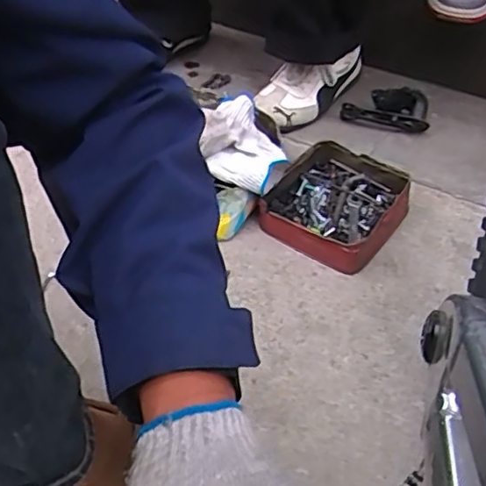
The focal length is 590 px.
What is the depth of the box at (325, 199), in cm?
79.2
